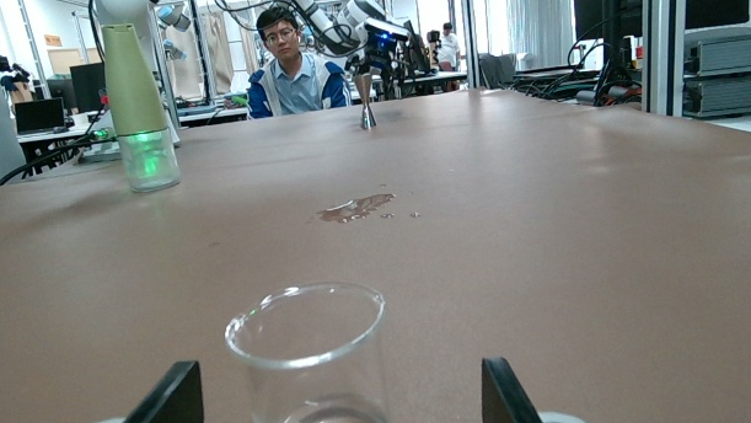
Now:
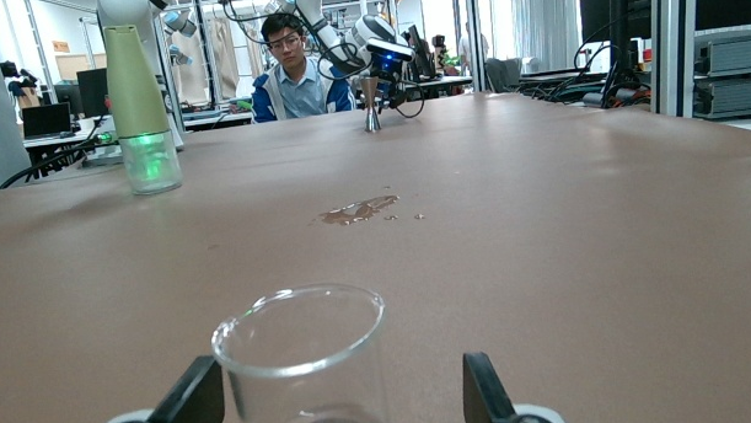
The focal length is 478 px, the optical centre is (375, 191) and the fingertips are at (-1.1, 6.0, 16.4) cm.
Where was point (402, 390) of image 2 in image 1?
[400, 381]
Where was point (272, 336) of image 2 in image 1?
[279, 331]
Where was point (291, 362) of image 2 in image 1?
[298, 355]
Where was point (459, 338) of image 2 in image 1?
[453, 333]
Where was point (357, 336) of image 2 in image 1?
[358, 331]
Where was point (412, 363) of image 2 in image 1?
[408, 356]
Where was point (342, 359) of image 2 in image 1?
[345, 353]
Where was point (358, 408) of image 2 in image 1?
[359, 398]
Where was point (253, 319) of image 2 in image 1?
[261, 315]
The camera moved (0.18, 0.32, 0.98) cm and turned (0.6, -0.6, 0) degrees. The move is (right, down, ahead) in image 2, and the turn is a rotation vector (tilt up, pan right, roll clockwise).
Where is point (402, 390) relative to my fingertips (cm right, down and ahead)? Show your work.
Same point in image 1: (400, 381)
Lens distortion: small
Without the rotation = (400, 381) rotated by (-0.6, 0.6, 0) degrees = (405, 387)
Disparity in x = 405 - 402 = 3 px, too small to triangulate
Depth ≈ 19.4 cm
Right of the camera = (x - centre x) · depth / focal length = (402 - 375) · 19.4 / 478 = 1.1 cm
Down from the camera = (y - centre y) · depth / focal length = (390 - 191) · 19.4 / 478 = 8.1 cm
From the fingertips = (right, down, depth) - fingertips = (1.1, 8.1, 19.4) - (-1.1, 6.0, 16.4) = (2.2, 2.1, 3.0) cm
Between the fingers? no
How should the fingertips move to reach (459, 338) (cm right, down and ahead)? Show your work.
Same point in image 1: (453, 333)
Lens distortion: small
Without the rotation = (453, 333) rotated by (-0.6, 0.6, 0) degrees = (458, 339)
Disparity in x = 458 - 459 = -1 px, too small to triangulate
Depth ≈ 22.5 cm
Right of the camera = (x - centre x) · depth / focal length = (459 - 375) · 22.5 / 478 = 4.0 cm
Down from the camera = (y - centre y) · depth / focal length = (338 - 191) · 22.5 / 478 = 6.9 cm
From the fingertips = (right, down, depth) - fingertips = (4.0, 6.9, 22.5) - (-1.1, 6.0, 16.4) = (5.1, 0.9, 6.1) cm
Between the fingers? no
